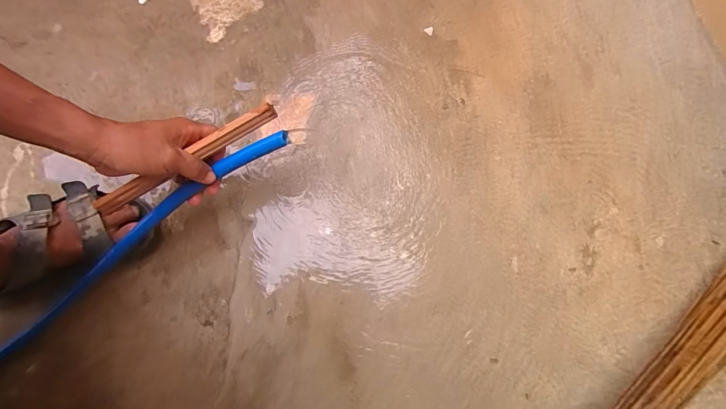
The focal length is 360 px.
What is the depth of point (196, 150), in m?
0.39
